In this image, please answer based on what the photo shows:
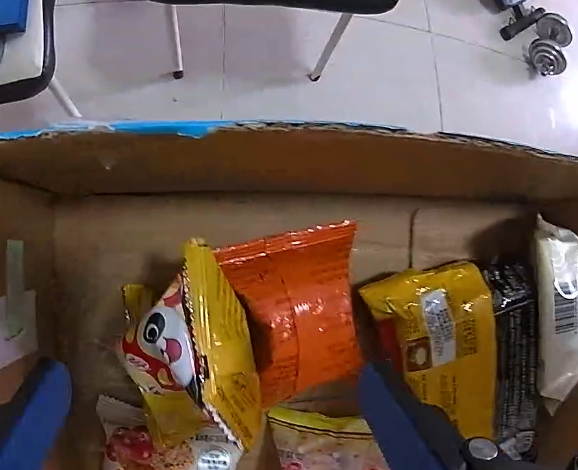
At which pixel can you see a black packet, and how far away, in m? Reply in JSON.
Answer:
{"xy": [515, 349], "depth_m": 0.214}

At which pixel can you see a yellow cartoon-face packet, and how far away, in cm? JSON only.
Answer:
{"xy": [196, 349], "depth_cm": 14.4}

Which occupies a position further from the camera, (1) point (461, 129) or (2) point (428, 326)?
(1) point (461, 129)

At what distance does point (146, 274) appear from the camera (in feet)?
0.680

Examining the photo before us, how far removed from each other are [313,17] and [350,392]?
104.1 centimetres

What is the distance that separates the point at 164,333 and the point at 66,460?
0.128 metres

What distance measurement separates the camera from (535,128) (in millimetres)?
1207

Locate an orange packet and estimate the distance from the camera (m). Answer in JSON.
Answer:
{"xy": [299, 308], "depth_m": 0.188}

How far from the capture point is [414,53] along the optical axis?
1.098 m

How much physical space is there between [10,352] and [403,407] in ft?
0.494

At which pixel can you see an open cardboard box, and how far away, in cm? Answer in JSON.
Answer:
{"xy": [5, 274], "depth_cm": 14.0}

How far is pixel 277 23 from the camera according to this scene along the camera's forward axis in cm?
100.3

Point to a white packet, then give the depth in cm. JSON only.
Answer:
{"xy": [559, 308], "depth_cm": 20.2}

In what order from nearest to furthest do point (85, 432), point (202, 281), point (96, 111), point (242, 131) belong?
point (242, 131), point (202, 281), point (85, 432), point (96, 111)

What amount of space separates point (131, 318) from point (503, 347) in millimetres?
204

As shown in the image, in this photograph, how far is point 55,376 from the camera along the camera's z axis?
3.76 inches

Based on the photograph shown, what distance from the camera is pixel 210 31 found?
0.960 meters

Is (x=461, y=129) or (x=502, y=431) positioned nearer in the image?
(x=502, y=431)

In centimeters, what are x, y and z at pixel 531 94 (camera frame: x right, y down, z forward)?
(84.7, -46.6, 120.6)

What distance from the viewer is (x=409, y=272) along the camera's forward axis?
0.723ft

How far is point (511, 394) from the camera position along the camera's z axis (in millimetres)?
216

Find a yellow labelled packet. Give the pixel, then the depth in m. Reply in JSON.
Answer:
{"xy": [443, 336], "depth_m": 0.203}

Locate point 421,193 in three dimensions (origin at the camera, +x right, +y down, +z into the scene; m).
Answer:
(0.075, -0.023, 0.226)
